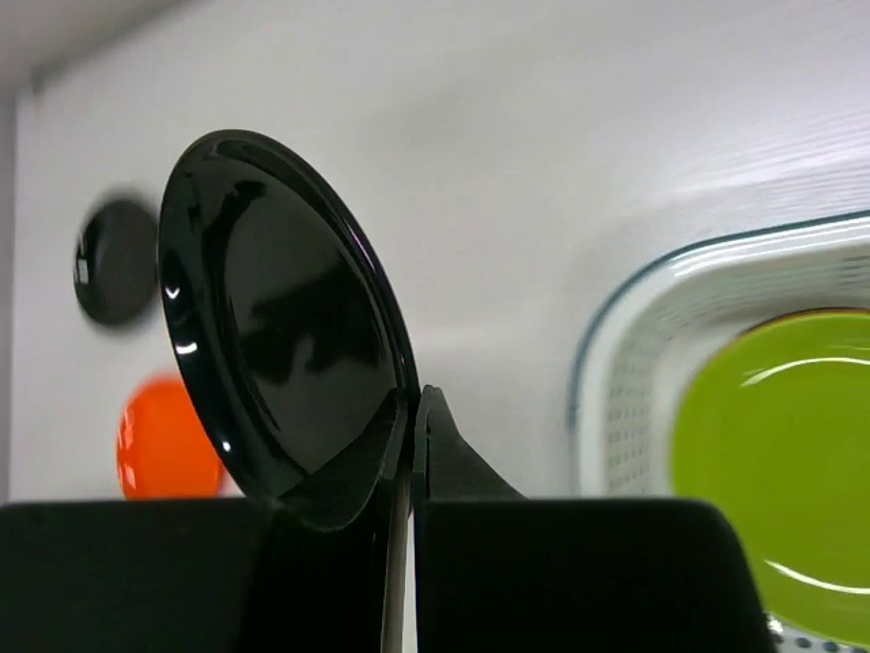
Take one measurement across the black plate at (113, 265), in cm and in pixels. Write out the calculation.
Real size: about 13.6 cm
Edge pixels: (113, 325), (116, 199)
Size in pixels = sqrt((116 - 113)^2 + (325 - 199)^2) = 126 px
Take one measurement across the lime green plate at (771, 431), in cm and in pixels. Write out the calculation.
Real size: about 14.0 cm
Edge pixels: (770, 323), (770, 610)
Size in pixels = 610 - 323 = 287 px
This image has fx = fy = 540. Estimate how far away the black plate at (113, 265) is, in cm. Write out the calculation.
Distance = focal length * real size / size in pixels = 540 * 13.6 / 126 = 58.3 cm
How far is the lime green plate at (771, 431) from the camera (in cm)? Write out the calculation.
Distance = focal length * real size / size in pixels = 540 * 14.0 / 287 = 26.3 cm
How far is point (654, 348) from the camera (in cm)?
29.3
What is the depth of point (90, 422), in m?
0.591
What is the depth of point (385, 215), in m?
0.421
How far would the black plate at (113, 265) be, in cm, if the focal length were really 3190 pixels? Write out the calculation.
Distance = focal length * real size / size in pixels = 3190 * 13.6 / 126 = 344.3 cm
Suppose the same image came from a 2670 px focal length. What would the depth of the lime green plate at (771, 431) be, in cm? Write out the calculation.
Distance = focal length * real size / size in pixels = 2670 * 14.0 / 287 = 130.2 cm
